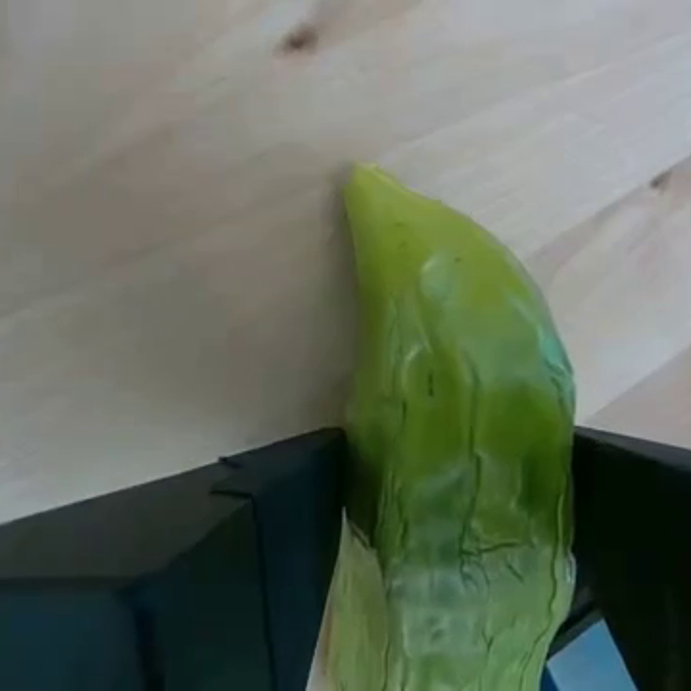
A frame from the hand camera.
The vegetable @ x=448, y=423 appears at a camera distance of 86 mm.
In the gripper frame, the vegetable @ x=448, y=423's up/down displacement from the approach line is 17 mm up.
